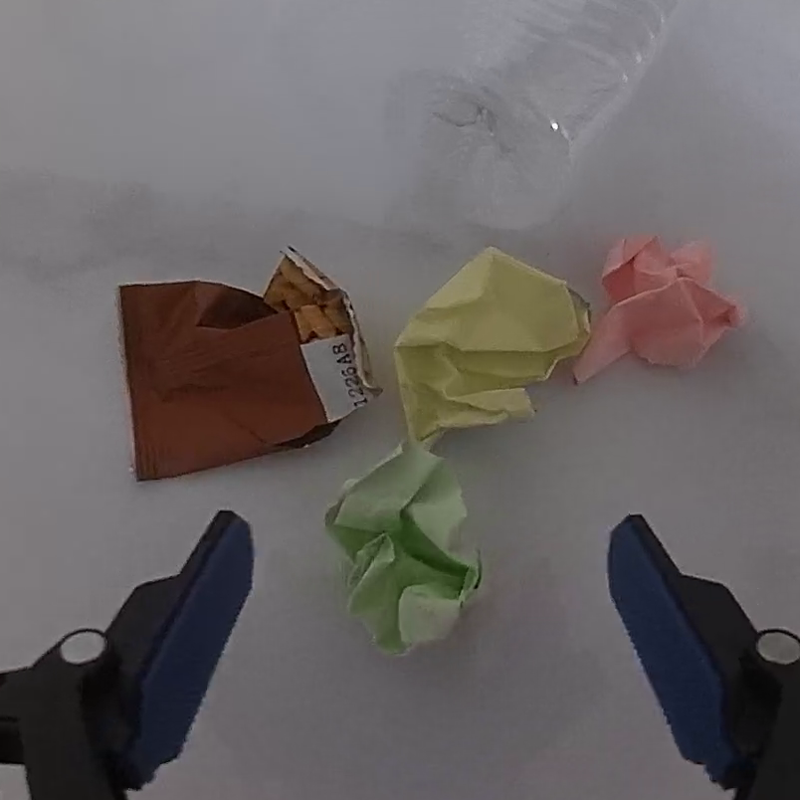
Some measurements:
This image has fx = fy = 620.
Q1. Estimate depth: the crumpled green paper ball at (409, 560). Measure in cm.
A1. 12.2 cm

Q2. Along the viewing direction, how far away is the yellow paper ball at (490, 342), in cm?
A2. 14.6 cm

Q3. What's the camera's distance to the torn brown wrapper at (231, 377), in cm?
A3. 14.5 cm

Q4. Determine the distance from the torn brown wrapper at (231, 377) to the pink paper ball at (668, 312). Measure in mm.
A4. 114 mm

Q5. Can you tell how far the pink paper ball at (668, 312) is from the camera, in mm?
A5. 154 mm

